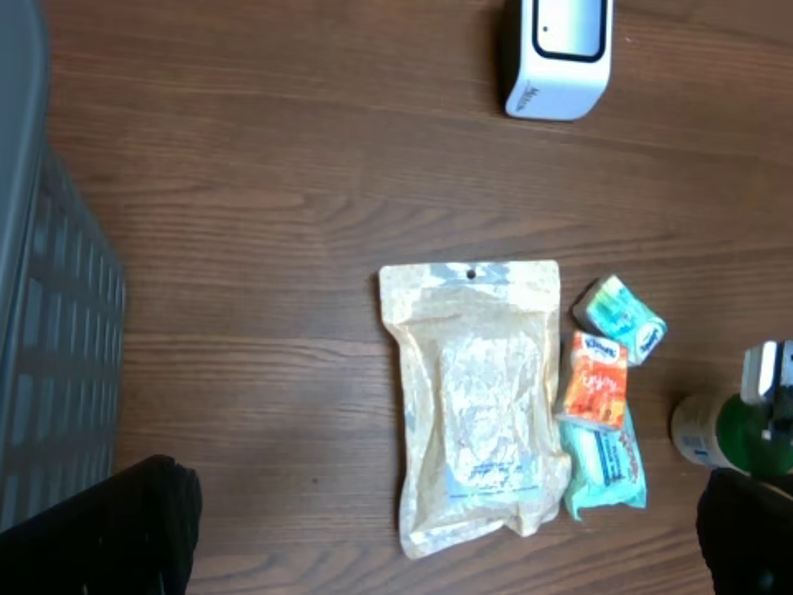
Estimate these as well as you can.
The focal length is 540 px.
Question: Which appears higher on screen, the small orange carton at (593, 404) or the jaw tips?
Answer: The small orange carton at (593, 404)

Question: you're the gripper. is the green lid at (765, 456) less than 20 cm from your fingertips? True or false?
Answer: False

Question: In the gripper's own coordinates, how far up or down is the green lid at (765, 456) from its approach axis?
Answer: Down 22.1 cm

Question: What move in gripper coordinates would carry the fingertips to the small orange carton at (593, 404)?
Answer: Right 12.2 cm; down 19.6 cm; forward 28.4 cm

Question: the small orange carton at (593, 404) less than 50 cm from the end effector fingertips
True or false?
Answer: True

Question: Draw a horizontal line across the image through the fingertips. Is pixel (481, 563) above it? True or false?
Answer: False

